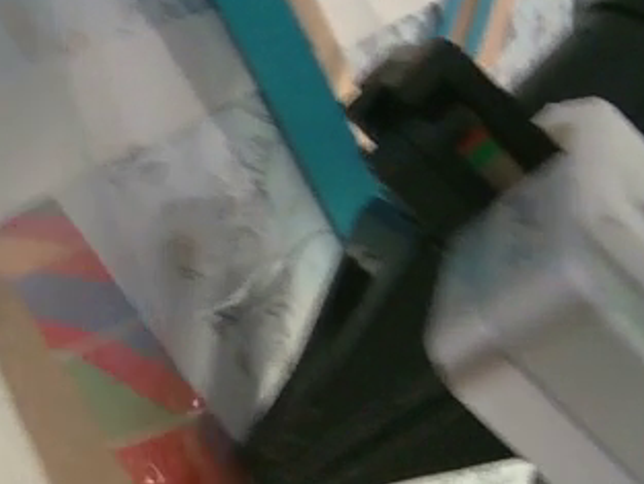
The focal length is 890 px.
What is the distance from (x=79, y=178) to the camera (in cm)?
18.5

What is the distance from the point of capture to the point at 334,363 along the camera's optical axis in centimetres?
18.8

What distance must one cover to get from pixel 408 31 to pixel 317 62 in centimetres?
13.4

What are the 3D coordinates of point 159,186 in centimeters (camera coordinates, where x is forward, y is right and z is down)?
(21.0, -3.9, -1.3)

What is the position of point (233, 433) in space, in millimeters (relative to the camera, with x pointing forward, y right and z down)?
(222, -23, 47)

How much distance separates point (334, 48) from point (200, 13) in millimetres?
41

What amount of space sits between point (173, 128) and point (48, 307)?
0.066m

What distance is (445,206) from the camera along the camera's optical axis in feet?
0.552

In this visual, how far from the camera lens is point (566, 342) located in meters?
0.114

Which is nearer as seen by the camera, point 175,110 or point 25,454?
point 25,454

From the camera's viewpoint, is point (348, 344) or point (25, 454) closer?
point (25, 454)

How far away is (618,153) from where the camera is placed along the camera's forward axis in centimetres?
13.4

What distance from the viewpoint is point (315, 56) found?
9.75 inches

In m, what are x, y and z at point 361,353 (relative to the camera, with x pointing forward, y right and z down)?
(0.184, 0.007, 0.022)

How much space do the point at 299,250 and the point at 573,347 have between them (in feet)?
0.510

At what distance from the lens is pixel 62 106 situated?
184mm

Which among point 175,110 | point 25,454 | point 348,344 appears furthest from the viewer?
point 175,110

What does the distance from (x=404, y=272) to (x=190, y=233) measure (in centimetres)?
6.4

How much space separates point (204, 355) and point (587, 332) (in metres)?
0.120

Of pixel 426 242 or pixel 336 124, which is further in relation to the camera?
pixel 336 124

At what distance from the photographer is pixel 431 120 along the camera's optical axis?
0.554 feet

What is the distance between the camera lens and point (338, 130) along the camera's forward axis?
0.263 m

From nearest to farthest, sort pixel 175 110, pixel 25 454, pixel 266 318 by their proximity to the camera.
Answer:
pixel 25 454 → pixel 175 110 → pixel 266 318
